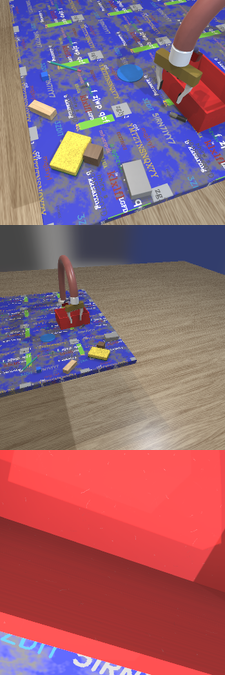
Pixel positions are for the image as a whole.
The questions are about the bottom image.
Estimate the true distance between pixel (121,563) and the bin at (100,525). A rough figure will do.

1 inch

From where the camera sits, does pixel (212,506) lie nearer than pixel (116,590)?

no

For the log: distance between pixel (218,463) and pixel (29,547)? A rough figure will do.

4 inches

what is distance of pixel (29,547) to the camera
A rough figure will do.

4 inches

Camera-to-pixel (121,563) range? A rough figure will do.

5 inches

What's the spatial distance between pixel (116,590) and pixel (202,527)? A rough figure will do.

3 inches

